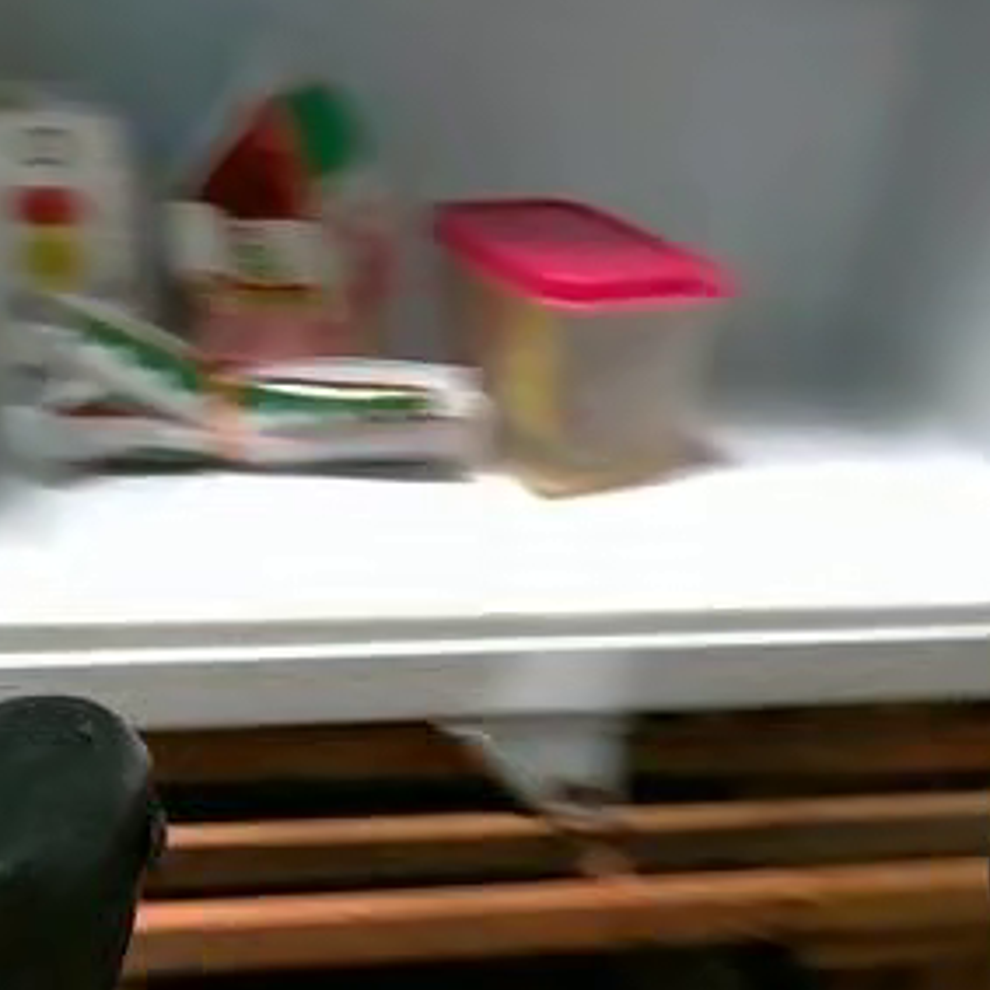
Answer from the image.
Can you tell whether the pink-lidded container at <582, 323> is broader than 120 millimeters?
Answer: no
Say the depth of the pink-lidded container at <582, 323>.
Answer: 40.4 centimeters
